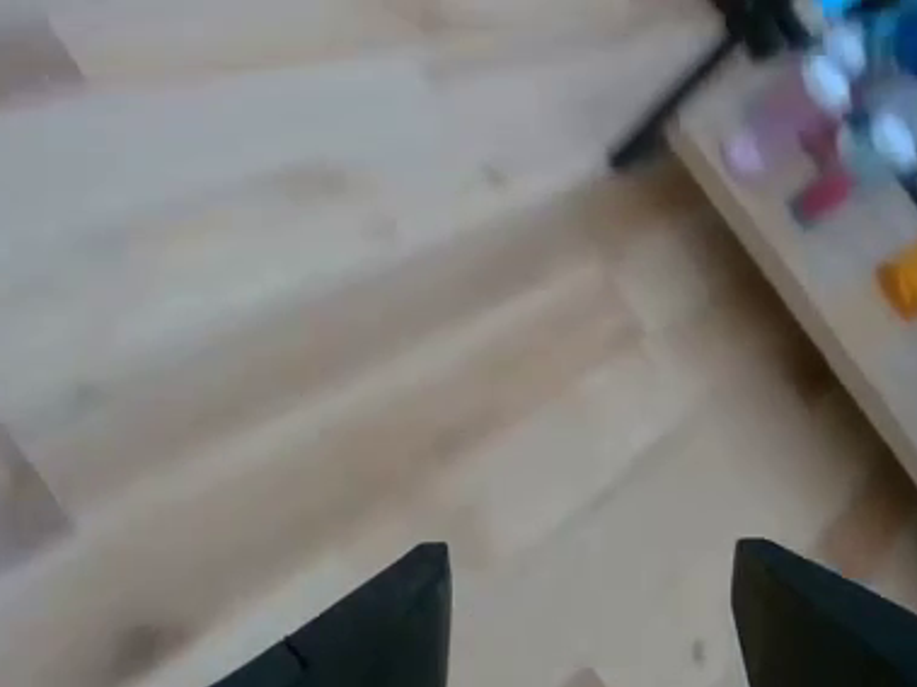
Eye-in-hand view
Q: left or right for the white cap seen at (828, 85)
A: Right
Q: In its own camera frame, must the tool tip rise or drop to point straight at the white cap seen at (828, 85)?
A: Up
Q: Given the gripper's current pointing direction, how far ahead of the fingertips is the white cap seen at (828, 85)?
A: 11.8 inches
